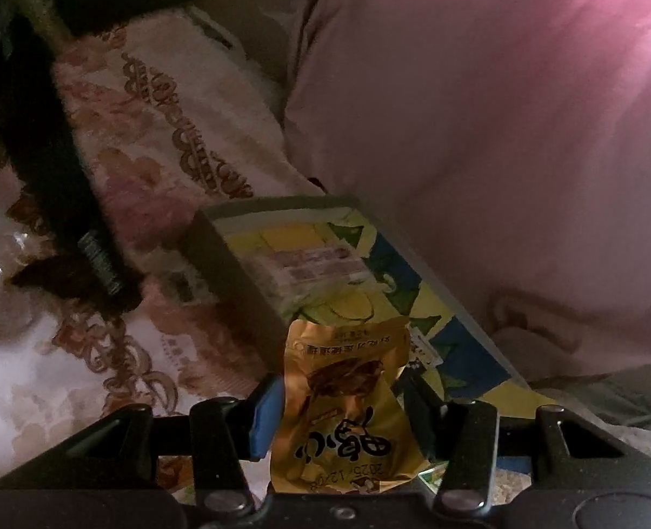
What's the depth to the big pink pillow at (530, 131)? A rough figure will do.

Approx. 53 centimetres.

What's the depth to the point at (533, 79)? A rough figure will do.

Approx. 52 centimetres.

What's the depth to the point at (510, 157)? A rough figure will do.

Approx. 55 centimetres.

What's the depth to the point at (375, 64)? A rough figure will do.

Approx. 59 centimetres.

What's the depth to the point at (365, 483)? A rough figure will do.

Approx. 12 centimetres.

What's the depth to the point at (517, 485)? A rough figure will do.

Approx. 25 centimetres.

